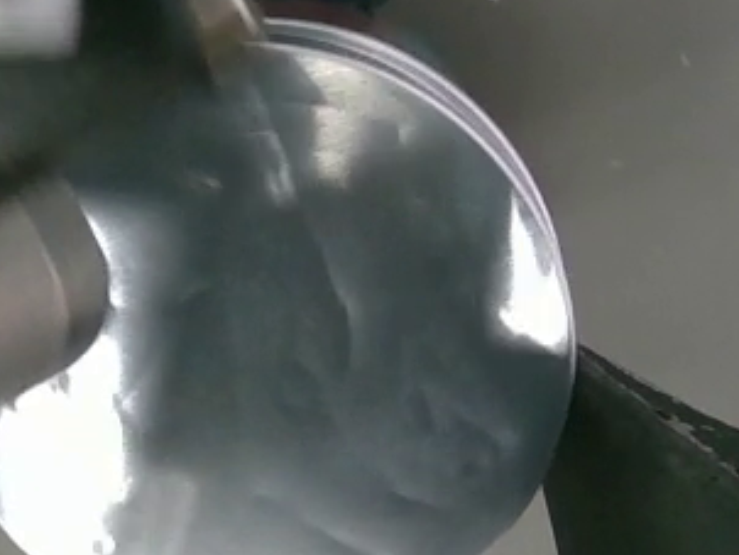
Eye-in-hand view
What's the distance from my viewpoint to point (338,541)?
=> around 0.132 meters
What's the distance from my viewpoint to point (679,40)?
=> around 0.216 meters
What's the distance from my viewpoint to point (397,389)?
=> around 0.125 meters
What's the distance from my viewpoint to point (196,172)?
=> around 0.119 meters
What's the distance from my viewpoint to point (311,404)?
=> around 0.125 meters
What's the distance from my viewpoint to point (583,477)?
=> around 0.129 meters
